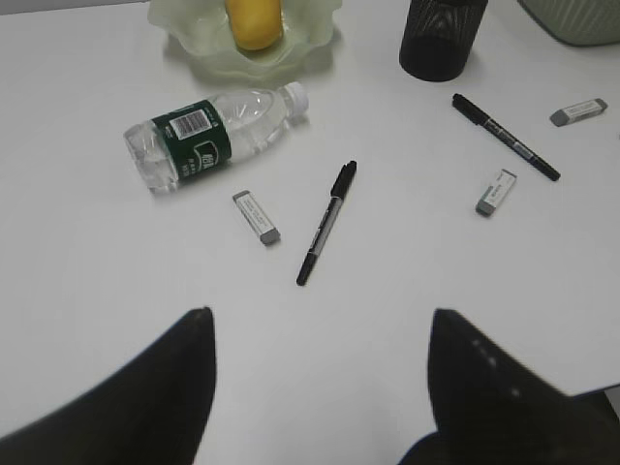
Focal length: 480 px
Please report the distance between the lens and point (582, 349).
0.367 m.
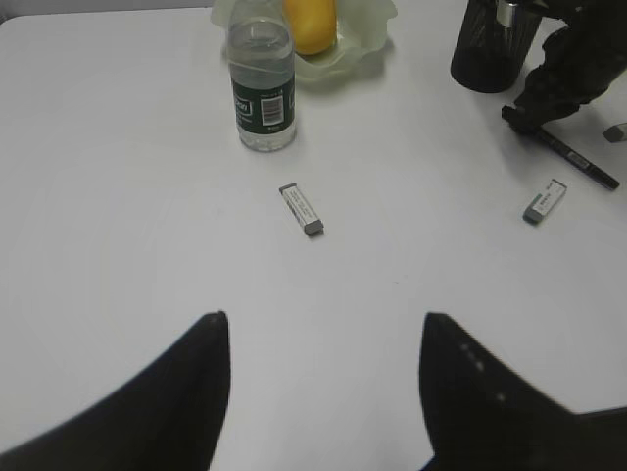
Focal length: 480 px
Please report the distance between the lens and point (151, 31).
0.614 m.
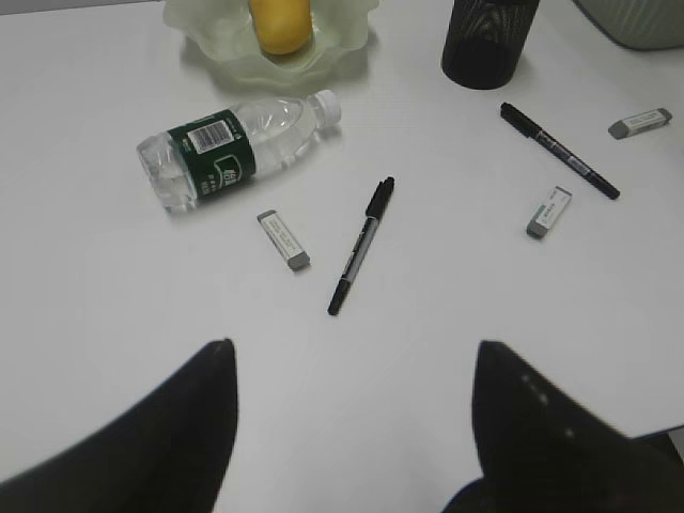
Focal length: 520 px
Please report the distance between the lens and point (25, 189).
0.450 m.
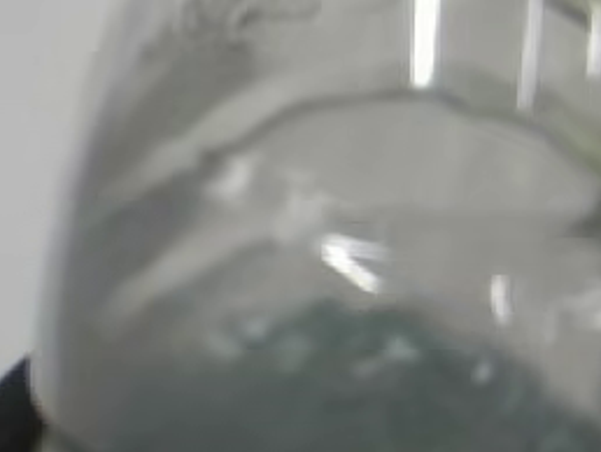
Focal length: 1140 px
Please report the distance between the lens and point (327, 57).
0.338 m.
